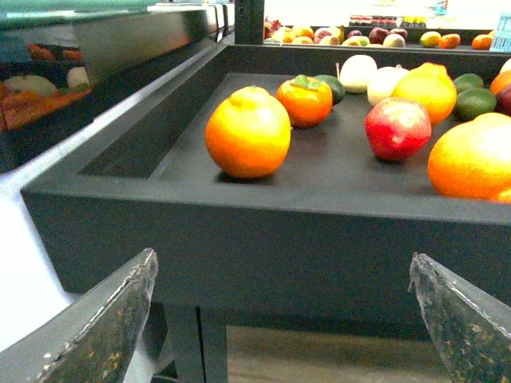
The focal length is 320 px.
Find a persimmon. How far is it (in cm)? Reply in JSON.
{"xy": [306, 100], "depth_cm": 45.3}
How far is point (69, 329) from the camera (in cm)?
6.5
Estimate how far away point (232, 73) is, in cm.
74.6
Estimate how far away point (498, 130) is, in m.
0.254
